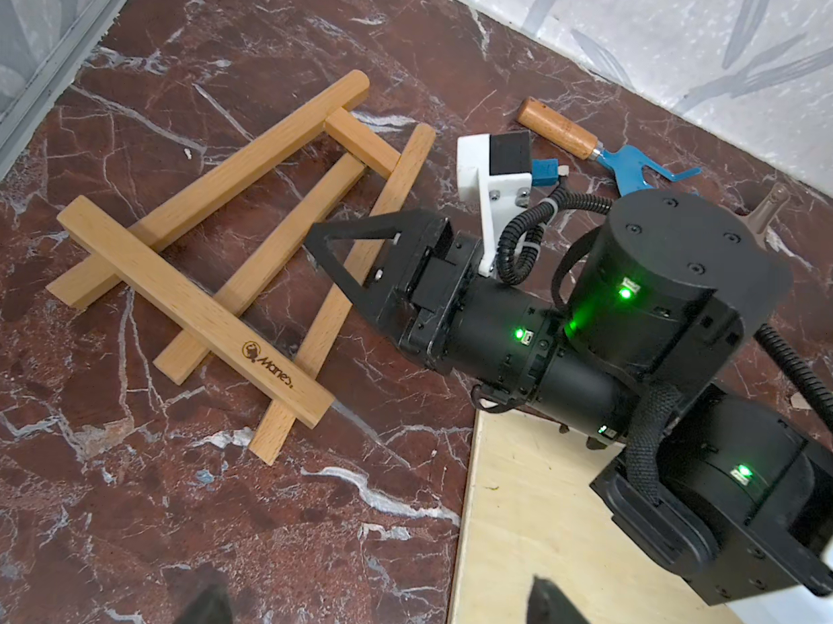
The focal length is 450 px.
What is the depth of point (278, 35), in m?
0.402
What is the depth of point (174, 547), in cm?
27.4
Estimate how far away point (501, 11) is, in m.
0.505
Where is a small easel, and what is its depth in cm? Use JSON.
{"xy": [122, 249], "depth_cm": 26.9}
